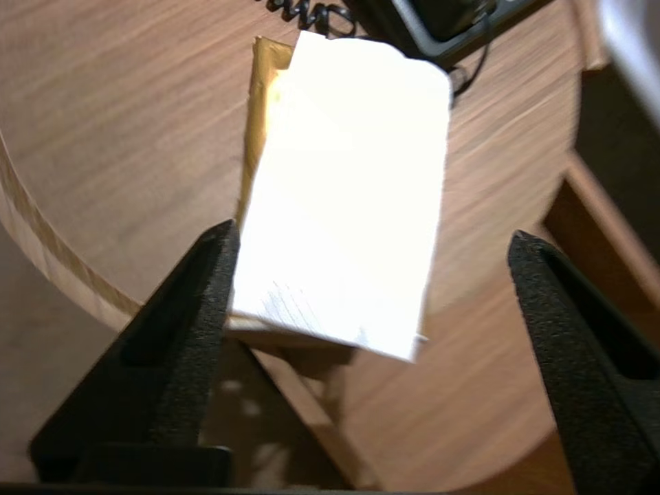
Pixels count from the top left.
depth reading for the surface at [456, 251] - 27.4 cm.
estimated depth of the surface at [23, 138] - 25.6 cm.
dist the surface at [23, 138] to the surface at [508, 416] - 39.9 cm.
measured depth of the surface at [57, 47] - 26.5 cm.
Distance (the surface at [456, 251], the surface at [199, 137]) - 16.9 cm.
